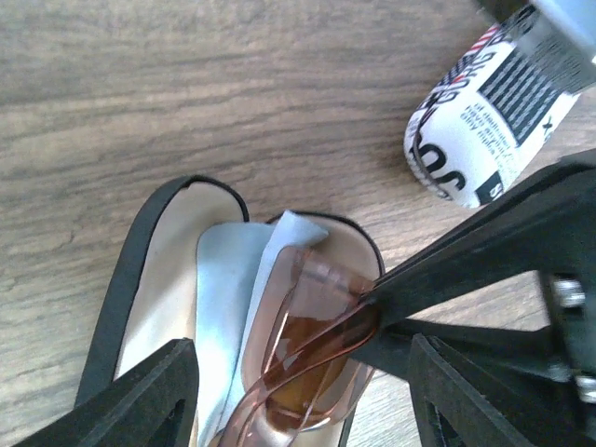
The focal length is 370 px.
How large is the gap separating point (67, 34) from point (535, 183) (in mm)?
178

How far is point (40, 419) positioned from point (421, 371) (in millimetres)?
151

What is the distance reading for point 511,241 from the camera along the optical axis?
7.6 centimetres

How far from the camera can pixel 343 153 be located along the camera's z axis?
7.47 inches

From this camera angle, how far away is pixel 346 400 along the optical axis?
0.418 ft

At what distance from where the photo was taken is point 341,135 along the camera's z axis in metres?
0.189

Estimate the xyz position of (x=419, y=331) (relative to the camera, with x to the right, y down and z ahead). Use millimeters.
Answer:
(37, 33, 116)

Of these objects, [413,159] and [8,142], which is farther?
[413,159]

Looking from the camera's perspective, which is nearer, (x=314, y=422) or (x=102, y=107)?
(x=314, y=422)

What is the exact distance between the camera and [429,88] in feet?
0.685

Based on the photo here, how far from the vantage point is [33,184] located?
142mm

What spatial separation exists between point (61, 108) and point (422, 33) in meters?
0.187

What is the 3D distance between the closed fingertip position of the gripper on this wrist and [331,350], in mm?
23

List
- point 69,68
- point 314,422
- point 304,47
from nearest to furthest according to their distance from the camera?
point 314,422 < point 69,68 < point 304,47

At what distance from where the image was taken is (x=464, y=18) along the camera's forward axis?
0.217 metres

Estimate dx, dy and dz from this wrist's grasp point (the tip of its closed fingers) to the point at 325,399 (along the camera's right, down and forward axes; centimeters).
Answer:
(0.7, 2.4, 2.9)

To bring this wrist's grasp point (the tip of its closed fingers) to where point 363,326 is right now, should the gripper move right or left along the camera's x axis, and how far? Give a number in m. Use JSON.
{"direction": "right", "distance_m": 0.018}

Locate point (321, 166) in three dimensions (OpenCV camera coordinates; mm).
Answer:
(10, -31, 186)

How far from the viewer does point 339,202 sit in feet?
0.622

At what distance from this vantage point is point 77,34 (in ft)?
0.483

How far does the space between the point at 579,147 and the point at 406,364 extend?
0.242 meters

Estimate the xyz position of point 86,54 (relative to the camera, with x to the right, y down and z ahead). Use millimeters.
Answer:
(-89, -71, 148)

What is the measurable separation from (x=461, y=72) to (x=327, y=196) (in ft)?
0.313

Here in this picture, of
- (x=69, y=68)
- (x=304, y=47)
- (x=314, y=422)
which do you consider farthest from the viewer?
(x=304, y=47)

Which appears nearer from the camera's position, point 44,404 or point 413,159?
point 44,404

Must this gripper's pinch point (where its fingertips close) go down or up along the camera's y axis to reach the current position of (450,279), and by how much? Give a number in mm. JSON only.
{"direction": "up", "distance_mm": 22}

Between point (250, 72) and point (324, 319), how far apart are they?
0.398ft
